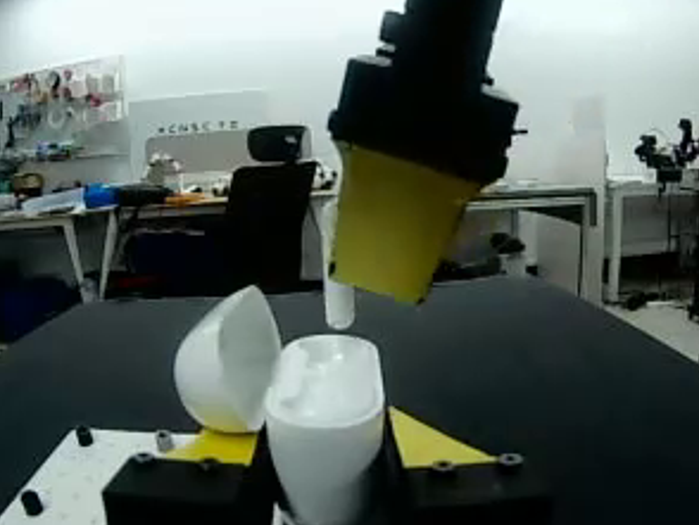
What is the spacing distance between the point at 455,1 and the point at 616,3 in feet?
12.789

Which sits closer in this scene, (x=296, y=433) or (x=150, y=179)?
(x=296, y=433)

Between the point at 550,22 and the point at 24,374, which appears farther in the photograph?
the point at 550,22

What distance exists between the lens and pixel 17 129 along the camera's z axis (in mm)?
2876

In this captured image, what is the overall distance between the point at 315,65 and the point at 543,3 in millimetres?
1638

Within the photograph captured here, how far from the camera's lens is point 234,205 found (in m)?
2.020

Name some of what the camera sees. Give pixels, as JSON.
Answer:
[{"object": "small white earbud", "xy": [341, 307]}]

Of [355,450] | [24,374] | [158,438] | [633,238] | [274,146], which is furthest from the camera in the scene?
[633,238]

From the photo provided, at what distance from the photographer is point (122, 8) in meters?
2.807

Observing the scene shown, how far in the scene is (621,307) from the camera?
2746 millimetres

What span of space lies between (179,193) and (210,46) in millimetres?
994

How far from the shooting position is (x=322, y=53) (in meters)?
2.931

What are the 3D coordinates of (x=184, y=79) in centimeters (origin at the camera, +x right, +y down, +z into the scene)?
(-104.8, -115.2, 291.1)

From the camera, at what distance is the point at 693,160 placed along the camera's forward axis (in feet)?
8.482

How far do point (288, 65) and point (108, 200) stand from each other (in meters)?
1.371

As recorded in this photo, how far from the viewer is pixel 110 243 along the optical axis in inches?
101.73

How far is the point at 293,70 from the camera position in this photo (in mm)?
2939

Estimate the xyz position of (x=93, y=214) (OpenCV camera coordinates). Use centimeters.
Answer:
(-142.9, -24.8, 254.7)
